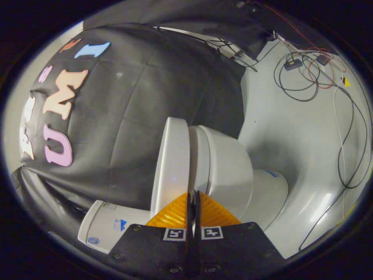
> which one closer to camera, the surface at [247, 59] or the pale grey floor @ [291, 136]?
Checking the surface at [247, 59] against the pale grey floor @ [291, 136], the one with less depth is the pale grey floor @ [291, 136].
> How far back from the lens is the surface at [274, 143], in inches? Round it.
From the lens, the surface at [274, 143] is about 19 in away.
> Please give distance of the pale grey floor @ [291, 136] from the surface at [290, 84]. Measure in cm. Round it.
Taking depth into account, the pale grey floor @ [291, 136] and the surface at [290, 84] are 32 cm apart.
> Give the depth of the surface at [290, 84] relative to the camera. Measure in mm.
In this image, the depth of the surface at [290, 84] is roughly 420 mm.
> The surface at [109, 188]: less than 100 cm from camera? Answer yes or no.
yes
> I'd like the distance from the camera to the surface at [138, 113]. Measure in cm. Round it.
From the viewpoint of this photo, the surface at [138, 113] is 64 cm away.
